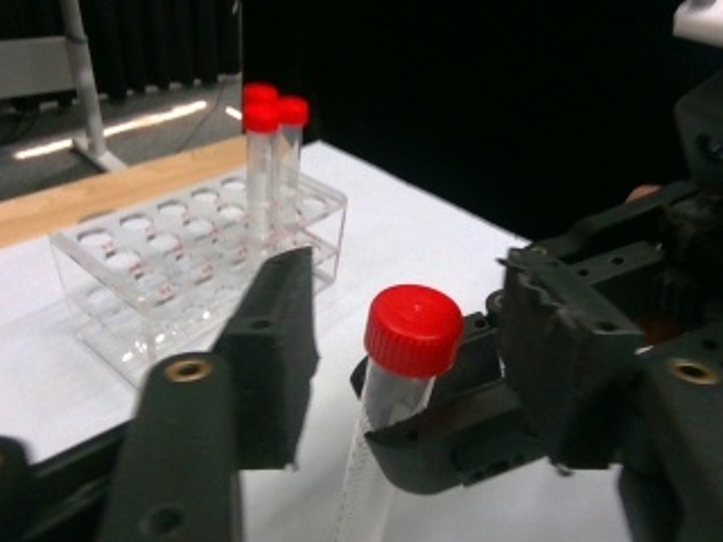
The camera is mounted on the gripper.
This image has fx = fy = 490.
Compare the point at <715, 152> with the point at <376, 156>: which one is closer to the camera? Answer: The point at <715, 152>.
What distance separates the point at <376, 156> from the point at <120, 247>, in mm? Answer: 1121mm.
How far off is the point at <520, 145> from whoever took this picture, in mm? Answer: 969mm.
